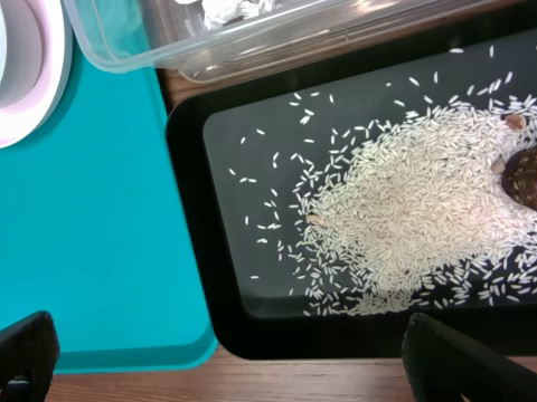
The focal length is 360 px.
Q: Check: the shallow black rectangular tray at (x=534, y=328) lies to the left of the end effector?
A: no
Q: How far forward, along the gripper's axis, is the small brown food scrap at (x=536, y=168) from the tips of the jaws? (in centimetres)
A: 11.1 centimetres
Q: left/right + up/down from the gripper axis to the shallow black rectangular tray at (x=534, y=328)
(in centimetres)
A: right 18.3 centimetres, down 8.9 centimetres
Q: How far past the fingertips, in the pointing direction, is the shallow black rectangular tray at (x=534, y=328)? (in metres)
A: 0.094 metres
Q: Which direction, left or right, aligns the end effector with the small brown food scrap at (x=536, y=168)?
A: right
